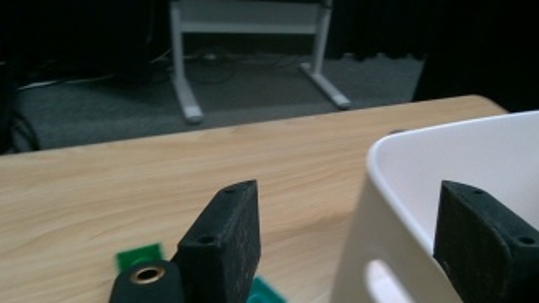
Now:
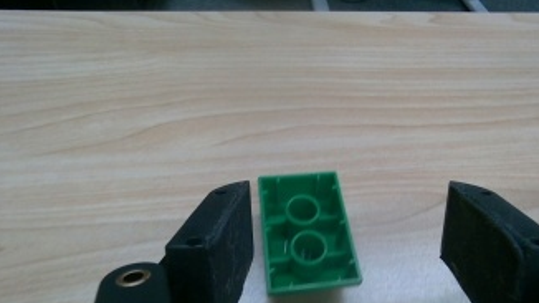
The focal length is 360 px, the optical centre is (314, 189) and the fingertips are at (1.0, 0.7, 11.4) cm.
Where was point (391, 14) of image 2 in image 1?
[207, 131]
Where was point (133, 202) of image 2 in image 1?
[34, 285]
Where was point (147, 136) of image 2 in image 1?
[37, 243]
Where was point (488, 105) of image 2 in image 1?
[264, 184]
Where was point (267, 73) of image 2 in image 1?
[118, 187]
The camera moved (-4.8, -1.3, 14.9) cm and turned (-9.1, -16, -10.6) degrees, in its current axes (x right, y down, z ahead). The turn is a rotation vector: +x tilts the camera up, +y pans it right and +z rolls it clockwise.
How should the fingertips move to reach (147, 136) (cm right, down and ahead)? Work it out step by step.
Match in image 1: (37, 243)
Lens distortion: small, but the parallax is too slight for a reliable depth
Depth ≈ 18.0 cm
Right of the camera = (x − centre x) × depth ÷ focal length = (147 − 314) × 18.0 ÷ 360 = -8.3 cm
Down from the camera = (y − centre y) × depth ÷ focal length = (136 − 189) × 18.0 ÷ 360 = -2.6 cm
Offset = (right, down, depth) − fingertips = (-8.3, -2.6, 18.0) − (1.0, 0.7, 11.4) = (-9.3, -3.3, 6.6) cm
Would closing now pinch that exact spot? no
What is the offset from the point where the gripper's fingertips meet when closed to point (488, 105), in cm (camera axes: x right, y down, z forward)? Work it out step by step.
Match in image 1: (264, 184)
Lens distortion: small
Without the rotation = (264, 184) rotated by (9.1, 16, 10.6) degrees = (372, 126)
Parallax in x = 372 − 488 = -116 px
Pixels from centre = 372 − 314 = 58 px
Depth = (focal length × move right − pixels from centre × move ahead) ÷ parallax = (360 × (-4.8) − 58 × 14.9) ÷ (-116) = (-1728 − 864.2) ÷ (-116) = -2592.2 ÷ (-116) = 22.3 cm
Right of the camera ≈ 10.9 cm
Down from the camera ≈ -5.3 cm
Offset = (right, down, depth) − fingertips = (10.9, -5.3, 22.3) − (1.0, 0.7, 11.4) = (9.9, -6.0, 10.9) cm
Would closing now pinch that exact spot? no
